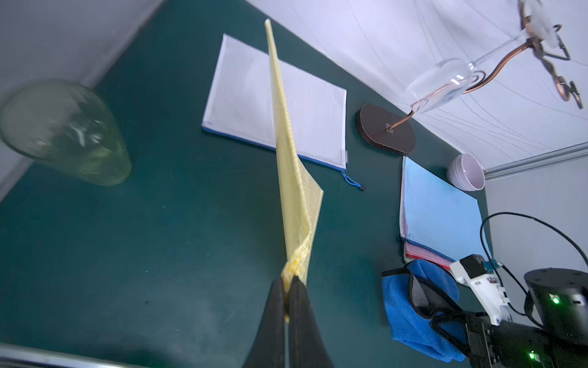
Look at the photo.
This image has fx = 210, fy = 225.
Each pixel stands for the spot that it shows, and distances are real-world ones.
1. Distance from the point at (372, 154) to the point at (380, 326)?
Best guess: 37.5 cm.
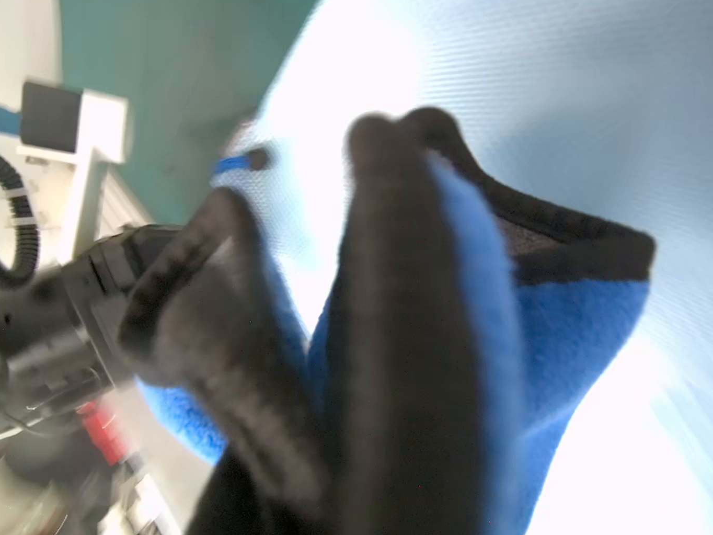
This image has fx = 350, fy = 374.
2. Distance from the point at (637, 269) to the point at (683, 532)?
Best guess: 11.8 cm.
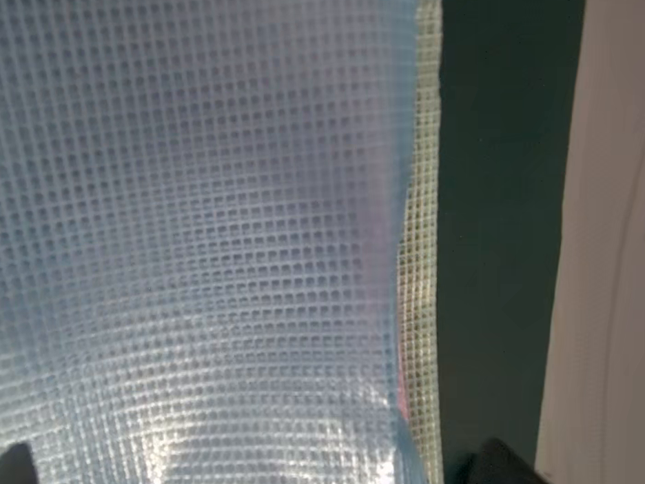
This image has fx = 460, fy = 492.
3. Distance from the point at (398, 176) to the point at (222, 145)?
Best guess: 5.1 cm.
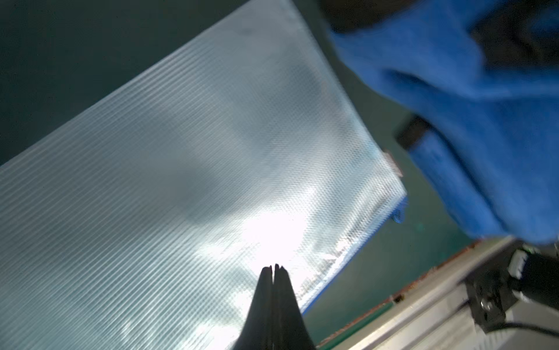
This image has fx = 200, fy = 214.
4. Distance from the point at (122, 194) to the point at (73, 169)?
Best guess: 3.4 cm.
